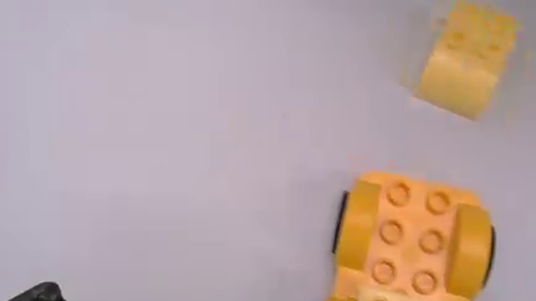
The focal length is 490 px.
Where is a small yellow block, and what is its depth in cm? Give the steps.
Position in the image: (465, 67)
Edges: (445, 109), (488, 8)
Apparent span = sqrt((488 - 445)^2 + (109 - 8)^2) = 110 px
True span ≈ 4.9 cm
Distance = focal length * true span / apparent span = 490 * 4.9 / 110 = 21.8 cm
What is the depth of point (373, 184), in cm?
19.5
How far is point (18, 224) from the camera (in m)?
0.23
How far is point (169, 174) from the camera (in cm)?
23.0
